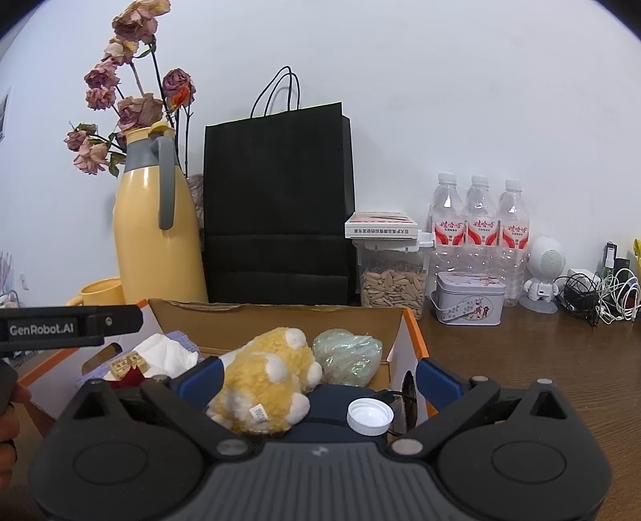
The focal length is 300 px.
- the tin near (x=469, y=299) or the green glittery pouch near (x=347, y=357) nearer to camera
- The green glittery pouch.
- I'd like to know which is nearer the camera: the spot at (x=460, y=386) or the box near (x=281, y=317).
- The spot at (x=460, y=386).
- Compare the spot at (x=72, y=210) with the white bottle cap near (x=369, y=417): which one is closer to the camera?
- The white bottle cap near (x=369, y=417).
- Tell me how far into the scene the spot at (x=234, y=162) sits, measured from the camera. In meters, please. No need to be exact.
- Approximately 0.45 m.
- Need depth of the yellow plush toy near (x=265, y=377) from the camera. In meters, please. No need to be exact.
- Approximately 0.17 m.
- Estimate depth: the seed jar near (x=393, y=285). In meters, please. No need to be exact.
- Approximately 0.43 m.
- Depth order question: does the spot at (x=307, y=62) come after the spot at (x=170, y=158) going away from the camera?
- Yes.
